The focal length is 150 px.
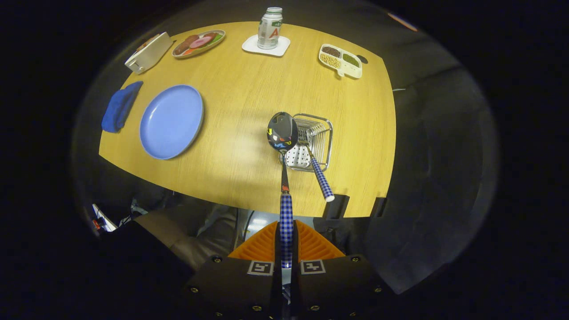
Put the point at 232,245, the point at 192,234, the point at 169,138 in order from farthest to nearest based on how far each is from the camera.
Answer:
1. the point at 232,245
2. the point at 192,234
3. the point at 169,138

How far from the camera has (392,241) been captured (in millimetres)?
393

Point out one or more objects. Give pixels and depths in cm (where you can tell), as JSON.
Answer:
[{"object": "fork", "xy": [320, 178]}, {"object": "spoon", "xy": [283, 134], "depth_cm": 15.9}, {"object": "white coaster", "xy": [250, 44]}, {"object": "wire cutlery holder", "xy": [314, 142]}, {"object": "wooden table", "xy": [240, 98], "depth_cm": 30.3}, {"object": "folded blue cloth", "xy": [120, 106]}]

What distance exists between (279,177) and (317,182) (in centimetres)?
9.4

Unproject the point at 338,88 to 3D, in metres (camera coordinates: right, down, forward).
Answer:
(0.145, -0.255, 0.346)

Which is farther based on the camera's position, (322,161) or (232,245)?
(232,245)

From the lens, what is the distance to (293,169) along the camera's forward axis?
12.58 inches

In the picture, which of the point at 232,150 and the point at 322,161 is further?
the point at 322,161

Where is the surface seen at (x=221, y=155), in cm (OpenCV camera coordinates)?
(-15.1, -2.6, 30.4)

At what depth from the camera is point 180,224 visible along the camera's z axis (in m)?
0.34

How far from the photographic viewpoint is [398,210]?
41.0 centimetres

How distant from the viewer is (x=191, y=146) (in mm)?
292

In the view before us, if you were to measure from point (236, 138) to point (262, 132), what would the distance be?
6.0 centimetres

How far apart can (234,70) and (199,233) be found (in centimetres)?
60.4

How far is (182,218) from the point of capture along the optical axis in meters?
0.38

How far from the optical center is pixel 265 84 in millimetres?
310

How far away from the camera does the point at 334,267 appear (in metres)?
0.06

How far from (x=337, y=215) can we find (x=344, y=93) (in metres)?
0.40
